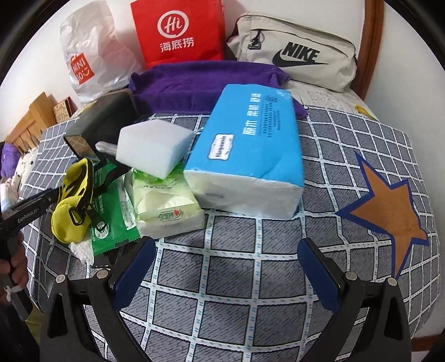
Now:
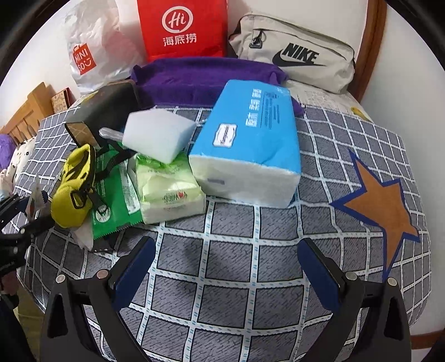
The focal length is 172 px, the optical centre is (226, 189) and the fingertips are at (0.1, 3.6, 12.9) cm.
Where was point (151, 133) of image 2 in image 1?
[143, 147]
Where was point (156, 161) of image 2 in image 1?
[151, 176]
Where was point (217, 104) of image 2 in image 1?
[213, 112]
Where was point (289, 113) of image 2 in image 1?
[290, 117]
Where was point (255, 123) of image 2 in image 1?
[253, 131]
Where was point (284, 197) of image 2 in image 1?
[287, 209]
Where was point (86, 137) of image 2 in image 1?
[86, 149]
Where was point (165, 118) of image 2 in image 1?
[160, 130]
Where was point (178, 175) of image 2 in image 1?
[174, 190]
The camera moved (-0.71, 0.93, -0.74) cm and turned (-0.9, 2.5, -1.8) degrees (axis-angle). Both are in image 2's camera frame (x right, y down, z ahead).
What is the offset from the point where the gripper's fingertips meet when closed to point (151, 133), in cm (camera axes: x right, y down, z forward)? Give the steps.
Same point in image 1: (143, 147)
Lens distortion: large, but it mostly cancels out here
Without the rotation = (143, 147) rotated by (0.9, -2.5, 1.8) degrees = (135, 140)
Shift in x = 135 − 151 = -16 px
Pixels from centre = 135 − 226 = -91 px
Depth = (focal length × move right − pixels from centre × move ahead) ÷ shift = (172 × (-0.71) − (-91) × (-0.74)) ÷ (-16) = (-122.12 − 67.34) ÷ (-16) = -189.46 ÷ (-16) = 11.8 cm
Right of the camera ≈ -5.7 cm
Down from the camera ≈ -4.3 cm
Offset = (right, down, depth) − fingertips = (-5.7, -4.3, 11.8) − (0.1, 3.6, 12.9) = (-5.8, -7.9, -1.1) cm
Between the fingers? no
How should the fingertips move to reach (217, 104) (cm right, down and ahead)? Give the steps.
Same point in image 1: (213, 112)
Lens distortion: small
Without the rotation = (213, 112) rotated by (0.9, -2.5, 1.8) degrees = (208, 108)
Shift in x = 208 − 217 = -9 px, too small to triangulate
Estimated depth ≈ 16.4 cm
Right of the camera ≈ -0.9 cm
Down from the camera ≈ -8.9 cm
Offset = (right, down, depth) − fingertips = (-0.9, -8.9, 16.4) − (0.1, 3.6, 12.9) = (-1.0, -12.5, 3.5) cm
Between the fingers? no
